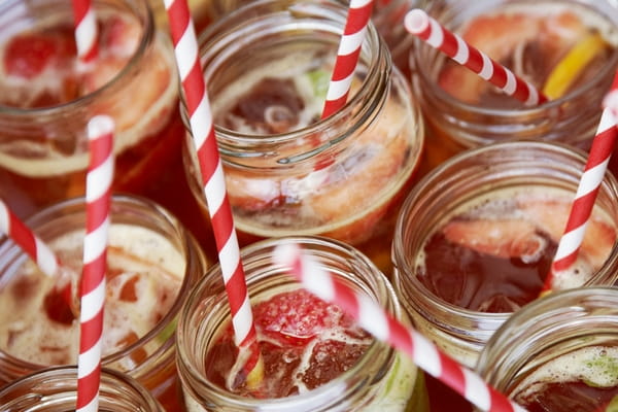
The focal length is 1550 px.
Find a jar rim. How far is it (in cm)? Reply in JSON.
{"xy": [252, 283], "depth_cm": 48.6}
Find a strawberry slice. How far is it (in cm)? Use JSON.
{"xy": [297, 317], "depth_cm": 47.9}
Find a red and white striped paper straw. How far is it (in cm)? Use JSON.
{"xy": [471, 58], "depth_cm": 48.6}
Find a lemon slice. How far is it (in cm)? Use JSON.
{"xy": [573, 65], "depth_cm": 56.5}
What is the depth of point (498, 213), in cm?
51.8
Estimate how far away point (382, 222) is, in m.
0.522
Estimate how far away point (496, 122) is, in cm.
54.0
